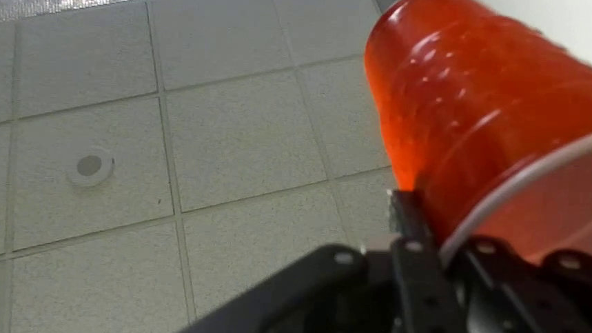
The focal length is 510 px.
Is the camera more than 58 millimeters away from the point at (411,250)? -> Yes
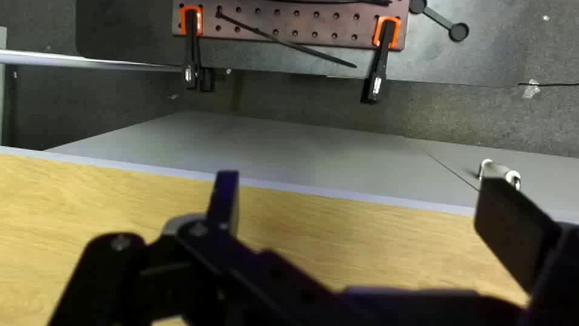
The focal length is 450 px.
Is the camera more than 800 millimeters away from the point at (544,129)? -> Yes
